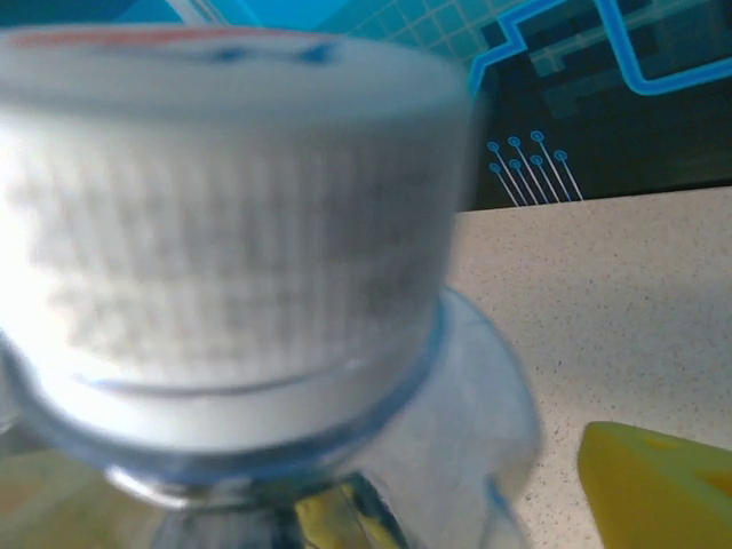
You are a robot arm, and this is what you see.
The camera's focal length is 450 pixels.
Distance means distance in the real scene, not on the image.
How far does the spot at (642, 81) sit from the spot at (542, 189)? 21.7cm
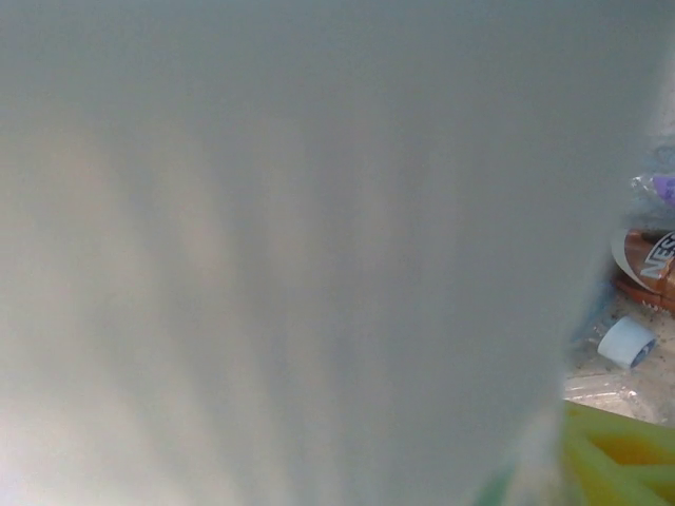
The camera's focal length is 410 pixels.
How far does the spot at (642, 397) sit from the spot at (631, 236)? 11.2cm
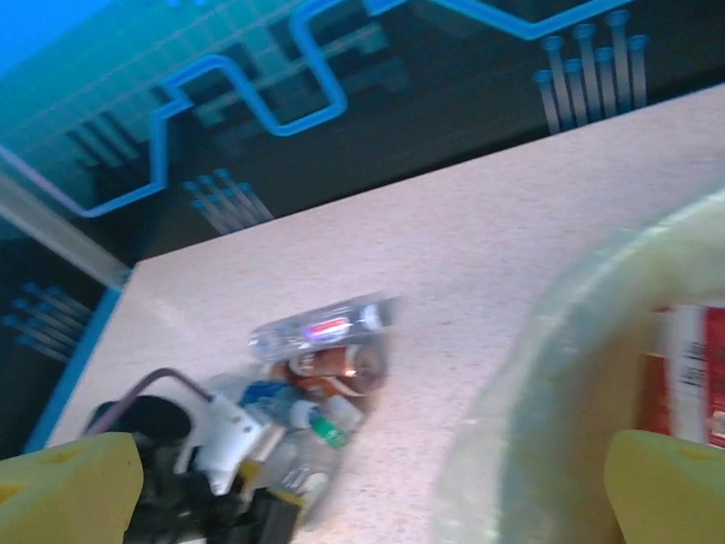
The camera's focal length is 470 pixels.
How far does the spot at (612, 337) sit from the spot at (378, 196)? 60.7cm
